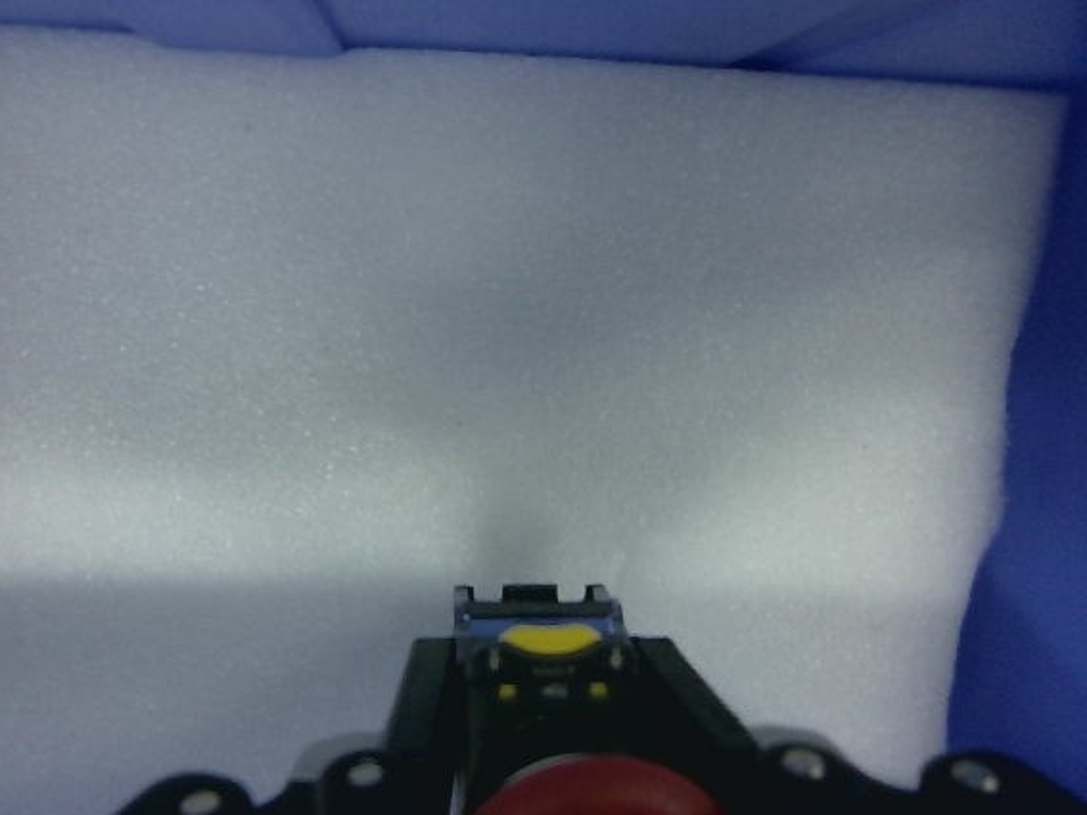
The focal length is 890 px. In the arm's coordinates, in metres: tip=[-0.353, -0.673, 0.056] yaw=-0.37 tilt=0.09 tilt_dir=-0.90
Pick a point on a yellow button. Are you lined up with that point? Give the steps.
Yellow button: at (531, 637)
Spot straight below the gripper: (519, 609)
Error right in the picture ≈ -0.003 m
Error up in the picture ≈ 0.017 m, ignoring height (the point only appears below the landing spot because of the viewpoint)
Picture right, in the arm's axes = (cos(yaw), sin(yaw)) = (cos(-0.37), sin(-0.37)) = (0.932, -0.362)
Picture up, in the arm's axes = (-sin(yaw), cos(yaw)) = (0.362, 0.932)
Move = error right * picture right + error up * picture up = -0.003 * (0.932, -0.362) + 0.017 * (0.362, 0.932) = (0.003, 0.017) m
New position = tip + move = (-0.353, -0.673) + (0.003, 0.017) = (-0.350, -0.656) m
Length of the move = sqrt(0.003^2 + 0.017^2) = 0.017 m
Lined up (within 0.02 m)? 0.017 < 0.02, so yes
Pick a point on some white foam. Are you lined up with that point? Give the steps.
White foam: at (254, 353)
Spot straight below the gripper: (519, 609)
Error right in the picture ≈ -0.053 m
Error up in the picture ≈ 0.058 m
Picture right, in the arm's axes = (cos(yaw), sin(yaw)) = (cos(-0.37), sin(-0.37)) = (0.932, -0.362)
Picture up, in the arm's axes = (-sin(yaw), cos(yaw)) = (0.362, 0.932)
Move = error right * picture right + error up * picture up = -0.053 * (0.932, -0.362) + 0.058 * (0.362, 0.932) = (-0.028, 0.073) m
New position = tip + move = (-0.353, -0.673) + (-0.028, 0.073) = (-0.381, -0.600) m
Length of the move = sqrt((-0.028)^2 + 0.073^2) = 0.078 m
Lined up (within 0.02 m)? 0.078 >= 0.02, so no
